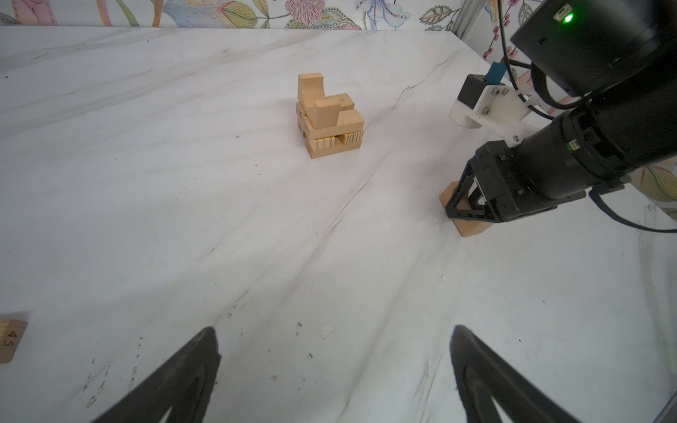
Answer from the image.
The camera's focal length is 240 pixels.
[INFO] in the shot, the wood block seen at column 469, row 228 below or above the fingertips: Above.
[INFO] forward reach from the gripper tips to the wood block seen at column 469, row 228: 17.6 centimetres.
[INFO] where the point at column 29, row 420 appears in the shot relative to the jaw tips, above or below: Below.
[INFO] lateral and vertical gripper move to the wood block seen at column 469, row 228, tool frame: 16.1 centimetres right, 6.1 centimetres down.
